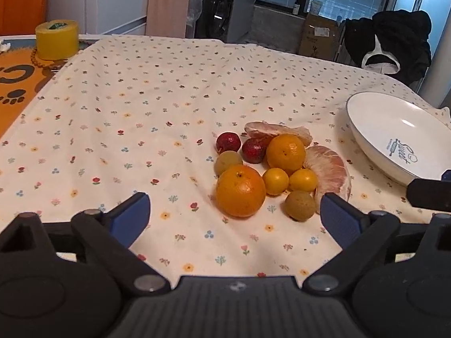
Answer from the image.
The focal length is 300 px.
1. Moving rightward in the image from the large orange at <240, 191>, is the gripper heading away from or toward the yellow tape roll?
away from
2. Rotate the picture 90 degrees clockwise. Does the yellow tape roll end up above or below the large orange at <240, 191>?
above
3. Scrolling through this picture from its lower end, which of the yellow tape roll or the large orange at <240, 191> do you come across first?
the large orange
